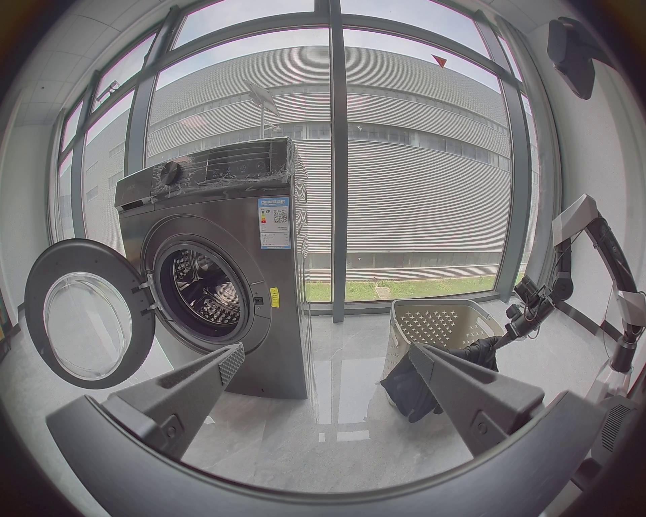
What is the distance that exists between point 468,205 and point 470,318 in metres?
0.853

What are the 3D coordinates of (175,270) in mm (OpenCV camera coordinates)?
(-499, 42, 487)

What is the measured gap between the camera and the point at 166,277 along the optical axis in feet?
1.431

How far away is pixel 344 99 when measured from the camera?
680 mm

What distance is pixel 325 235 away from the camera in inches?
39.86

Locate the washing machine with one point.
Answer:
(221,270)

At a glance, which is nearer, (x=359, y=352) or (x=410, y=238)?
(x=359, y=352)

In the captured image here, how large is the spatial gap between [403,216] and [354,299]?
0.625 m

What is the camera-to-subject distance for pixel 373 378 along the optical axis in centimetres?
65.3

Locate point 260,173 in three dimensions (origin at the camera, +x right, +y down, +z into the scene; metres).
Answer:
(-0.125, -0.172, 0.321)

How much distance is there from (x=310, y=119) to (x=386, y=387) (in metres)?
1.263

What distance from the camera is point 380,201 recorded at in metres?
0.974

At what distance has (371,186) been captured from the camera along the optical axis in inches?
37.37

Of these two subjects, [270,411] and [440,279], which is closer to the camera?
[270,411]

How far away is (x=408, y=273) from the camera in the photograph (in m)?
1.124

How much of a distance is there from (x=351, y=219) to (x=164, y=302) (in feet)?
3.163

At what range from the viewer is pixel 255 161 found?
0.317 m

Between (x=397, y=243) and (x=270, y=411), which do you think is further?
(x=397, y=243)
